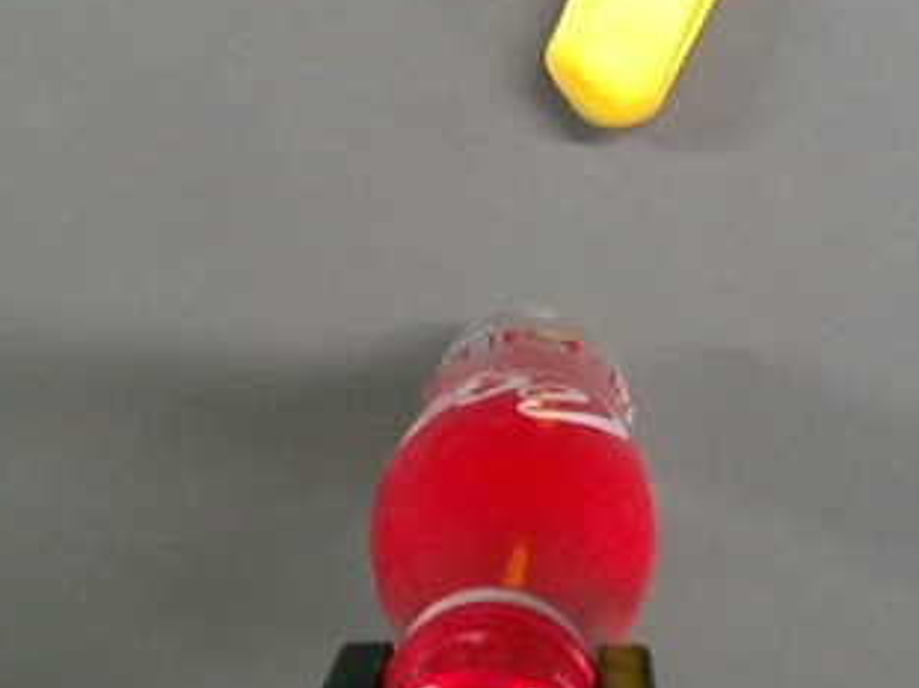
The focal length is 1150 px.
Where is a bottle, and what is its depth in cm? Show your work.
Pixel: (514, 511)
Opposite edges: (377, 590), (644, 590)
Size in pixels = 644 - 377 = 267 px
Actual size ≈ 4.3 cm
Distance = focal length * actual size / size in pixels = 1150 * 4.3 / 267 = 18.5 cm
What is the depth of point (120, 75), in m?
0.373
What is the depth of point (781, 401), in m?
0.396
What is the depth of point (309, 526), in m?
0.408
